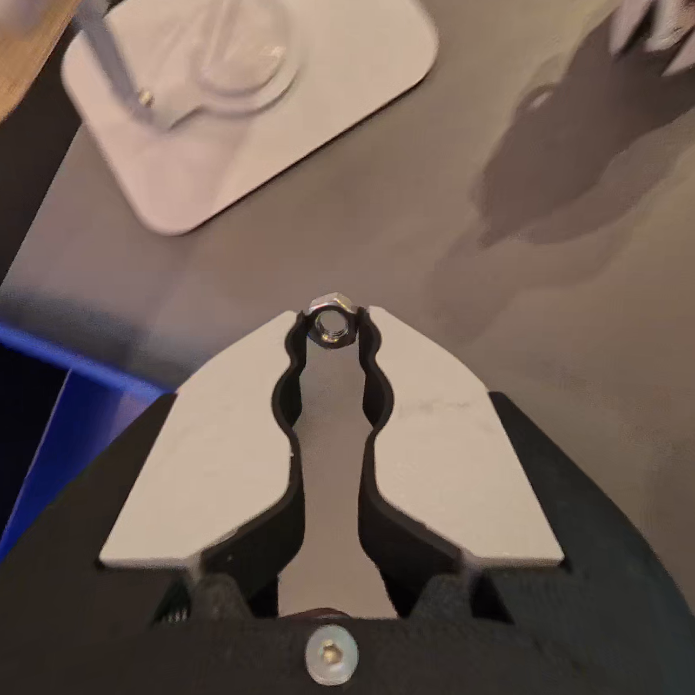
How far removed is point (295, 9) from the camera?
29.5cm

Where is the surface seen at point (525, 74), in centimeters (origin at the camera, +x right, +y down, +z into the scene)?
(11.2, -17.4, 28.3)

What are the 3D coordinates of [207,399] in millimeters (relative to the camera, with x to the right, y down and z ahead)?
(-30, 11, 90)

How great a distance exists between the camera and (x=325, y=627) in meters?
0.051

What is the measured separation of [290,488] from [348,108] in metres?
0.281

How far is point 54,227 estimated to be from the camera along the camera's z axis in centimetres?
30.0

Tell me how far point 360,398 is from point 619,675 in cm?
22.6

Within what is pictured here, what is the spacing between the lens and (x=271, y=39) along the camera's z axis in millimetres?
286

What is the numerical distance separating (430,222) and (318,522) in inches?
7.97

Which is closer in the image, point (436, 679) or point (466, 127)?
point (436, 679)

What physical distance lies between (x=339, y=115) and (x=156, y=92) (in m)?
0.126

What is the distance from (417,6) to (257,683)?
0.360 meters

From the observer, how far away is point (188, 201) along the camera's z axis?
11.43 inches

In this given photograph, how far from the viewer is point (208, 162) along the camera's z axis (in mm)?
291

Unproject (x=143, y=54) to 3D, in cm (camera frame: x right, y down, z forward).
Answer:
(-14.3, -20.4, 30.0)

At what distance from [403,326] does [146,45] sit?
31.7 centimetres

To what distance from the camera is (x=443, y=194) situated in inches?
11.08

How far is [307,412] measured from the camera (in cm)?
27.7

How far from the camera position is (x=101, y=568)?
6.0 centimetres
